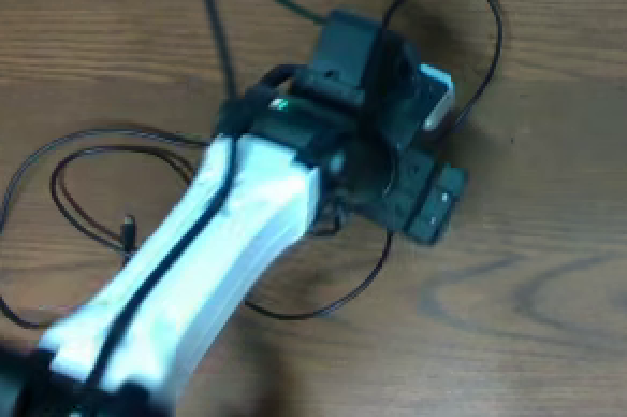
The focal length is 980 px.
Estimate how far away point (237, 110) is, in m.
0.58
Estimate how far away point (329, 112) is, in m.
0.59
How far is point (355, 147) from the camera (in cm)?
60.1
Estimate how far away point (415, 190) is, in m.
0.74
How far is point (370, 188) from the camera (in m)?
0.71
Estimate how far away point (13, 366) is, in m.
0.43
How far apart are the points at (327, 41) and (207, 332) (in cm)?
22.4
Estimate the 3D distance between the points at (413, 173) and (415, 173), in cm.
0.2
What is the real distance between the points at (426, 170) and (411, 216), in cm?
3.6
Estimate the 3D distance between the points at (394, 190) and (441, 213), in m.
0.04
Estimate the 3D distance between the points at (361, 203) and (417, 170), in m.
0.05
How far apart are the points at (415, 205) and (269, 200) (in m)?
0.22
